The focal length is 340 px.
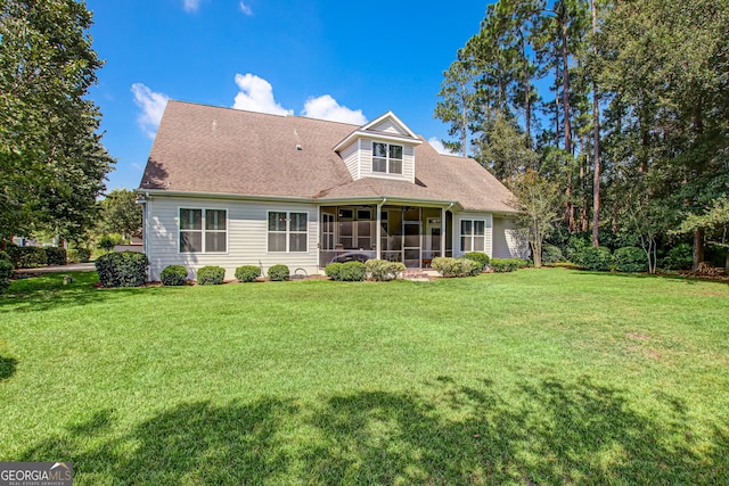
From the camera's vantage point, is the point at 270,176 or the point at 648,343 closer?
the point at 648,343

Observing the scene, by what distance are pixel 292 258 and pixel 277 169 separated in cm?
412

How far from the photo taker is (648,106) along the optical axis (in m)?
15.8

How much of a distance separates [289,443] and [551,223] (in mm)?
22410

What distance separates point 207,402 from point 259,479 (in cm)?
138

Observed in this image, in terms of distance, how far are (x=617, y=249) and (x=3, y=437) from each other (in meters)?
21.0

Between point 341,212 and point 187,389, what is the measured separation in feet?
41.0

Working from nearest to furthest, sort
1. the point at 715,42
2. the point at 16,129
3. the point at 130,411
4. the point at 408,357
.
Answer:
1. the point at 130,411
2. the point at 408,357
3. the point at 16,129
4. the point at 715,42

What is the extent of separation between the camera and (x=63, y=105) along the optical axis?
11.4m

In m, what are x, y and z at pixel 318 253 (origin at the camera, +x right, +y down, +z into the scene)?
(-1.94, 0.43, 14.44)

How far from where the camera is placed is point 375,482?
7.95ft

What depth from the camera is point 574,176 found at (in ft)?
78.7

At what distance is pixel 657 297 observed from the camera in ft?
30.6

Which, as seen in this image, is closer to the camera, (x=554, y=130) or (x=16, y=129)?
(x=16, y=129)

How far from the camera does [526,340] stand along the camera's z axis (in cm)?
562

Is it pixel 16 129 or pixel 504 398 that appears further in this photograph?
pixel 16 129

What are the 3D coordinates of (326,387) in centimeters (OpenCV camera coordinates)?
(-43, 162, 385)

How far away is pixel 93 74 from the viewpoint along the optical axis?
13.7m

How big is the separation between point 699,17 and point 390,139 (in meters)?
11.7

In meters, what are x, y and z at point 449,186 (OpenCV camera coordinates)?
(4.50, -3.02, 18.17)

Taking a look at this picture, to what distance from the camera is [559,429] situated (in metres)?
3.10

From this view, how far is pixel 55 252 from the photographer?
2128cm

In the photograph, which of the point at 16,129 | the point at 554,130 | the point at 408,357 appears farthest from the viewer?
the point at 554,130
